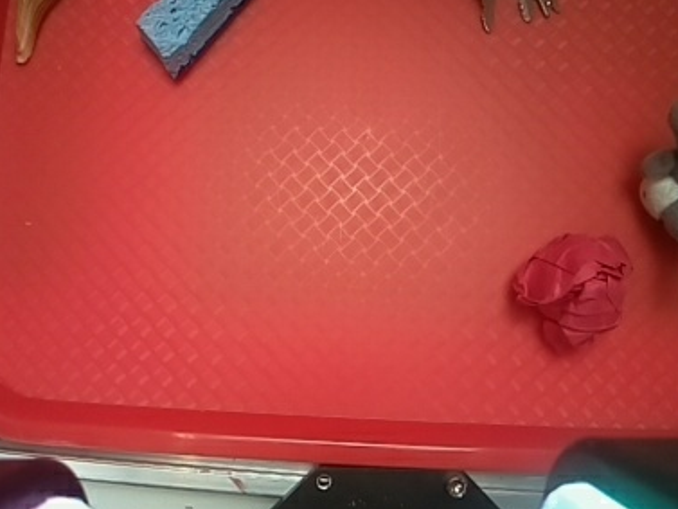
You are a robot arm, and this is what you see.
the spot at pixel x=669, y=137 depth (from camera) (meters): 0.301
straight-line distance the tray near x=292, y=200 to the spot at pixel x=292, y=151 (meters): 0.024
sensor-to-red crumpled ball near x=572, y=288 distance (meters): 0.262
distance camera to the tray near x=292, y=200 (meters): 0.289
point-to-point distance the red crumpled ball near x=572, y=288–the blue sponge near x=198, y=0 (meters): 0.217
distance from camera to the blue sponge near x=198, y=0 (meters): 0.281
